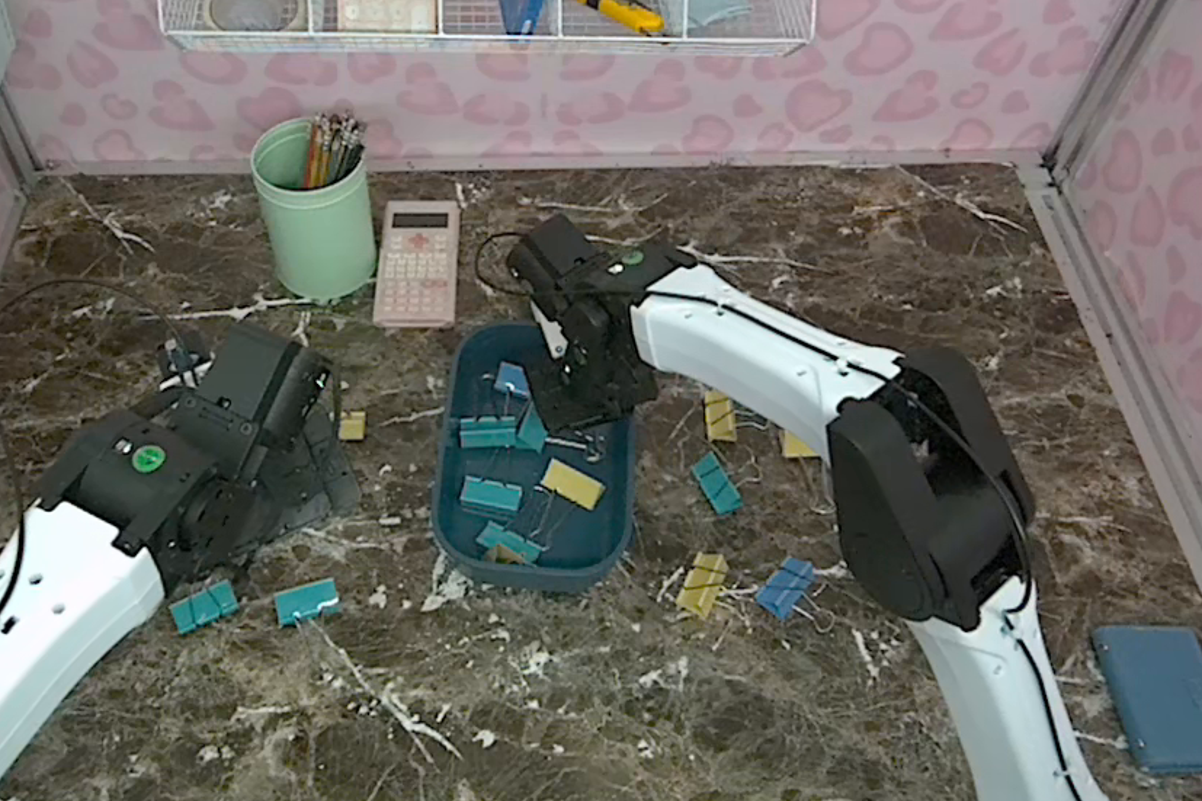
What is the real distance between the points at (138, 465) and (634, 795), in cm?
50.2
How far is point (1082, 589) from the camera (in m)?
0.914
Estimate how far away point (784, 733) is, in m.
0.844
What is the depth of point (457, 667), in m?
0.876
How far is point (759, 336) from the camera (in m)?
0.658
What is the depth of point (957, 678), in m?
0.614
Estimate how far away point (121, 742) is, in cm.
84.5
